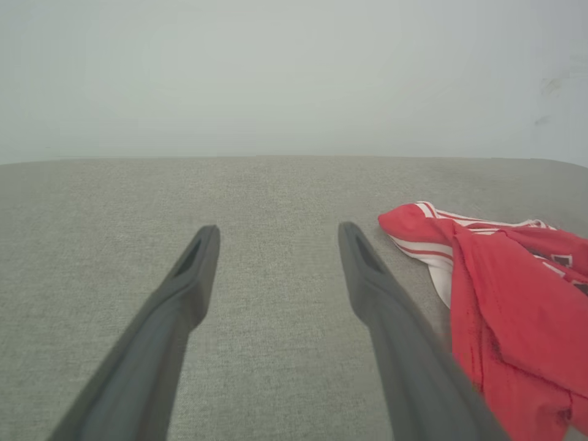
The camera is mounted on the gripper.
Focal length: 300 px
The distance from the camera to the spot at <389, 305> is 7.3 cm.
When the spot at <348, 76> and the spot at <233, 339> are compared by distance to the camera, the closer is the spot at <233, 339>.
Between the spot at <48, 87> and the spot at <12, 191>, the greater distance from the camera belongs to the spot at <48, 87>.
